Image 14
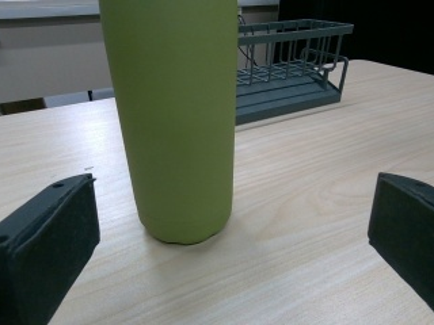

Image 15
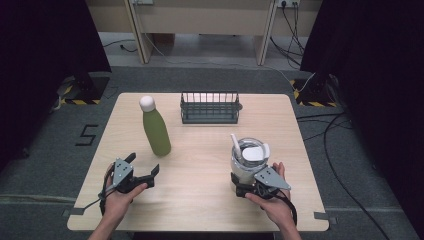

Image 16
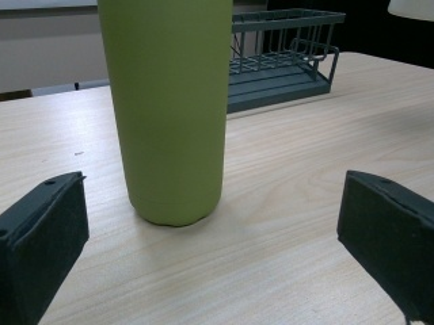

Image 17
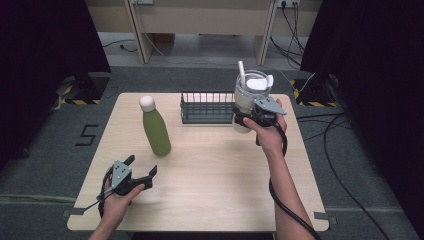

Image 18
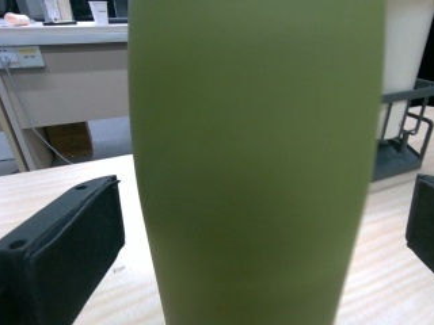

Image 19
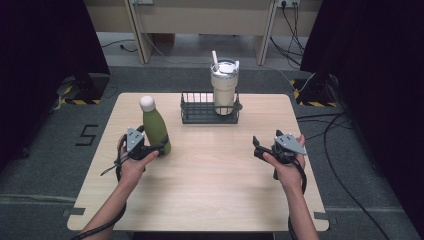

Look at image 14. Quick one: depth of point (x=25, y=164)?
Its depth is about 29.2 centimetres.

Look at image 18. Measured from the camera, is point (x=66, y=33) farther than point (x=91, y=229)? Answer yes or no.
Yes

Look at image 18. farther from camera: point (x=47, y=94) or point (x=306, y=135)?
Point (x=47, y=94), it's more distant.

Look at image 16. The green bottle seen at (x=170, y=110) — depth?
Looks like 15.6 centimetres.

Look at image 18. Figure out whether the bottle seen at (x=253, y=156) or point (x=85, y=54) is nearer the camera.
The bottle seen at (x=253, y=156) is the nearer one.

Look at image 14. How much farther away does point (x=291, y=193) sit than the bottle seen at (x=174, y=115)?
About 10.0 centimetres further away.

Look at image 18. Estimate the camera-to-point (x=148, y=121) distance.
It's 6.9 centimetres away.

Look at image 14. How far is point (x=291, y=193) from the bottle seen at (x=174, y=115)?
Somewhere around 14.1 centimetres.

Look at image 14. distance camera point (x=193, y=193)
Somewhere near 17.9 centimetres.

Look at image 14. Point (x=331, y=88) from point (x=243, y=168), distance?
Roughly 23.9 centimetres in a straight line.

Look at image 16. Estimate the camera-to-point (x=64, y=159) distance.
27.0 centimetres, roughly.

